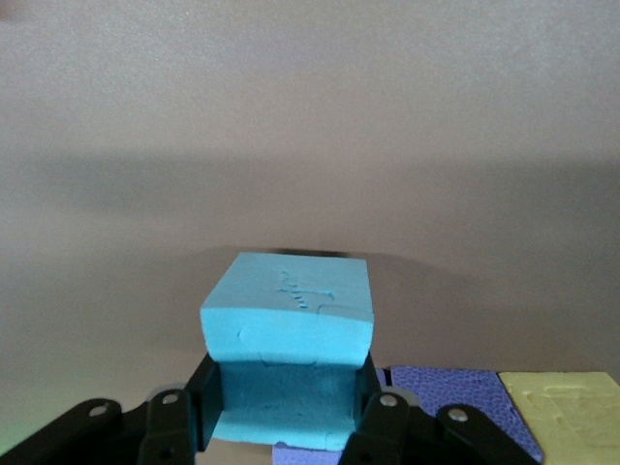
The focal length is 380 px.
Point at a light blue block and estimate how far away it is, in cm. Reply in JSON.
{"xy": [287, 319], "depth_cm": 12.9}
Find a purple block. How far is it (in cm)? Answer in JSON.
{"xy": [438, 387], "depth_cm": 20.4}
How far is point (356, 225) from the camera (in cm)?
19.6
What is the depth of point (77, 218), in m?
0.212
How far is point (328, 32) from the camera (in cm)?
16.7
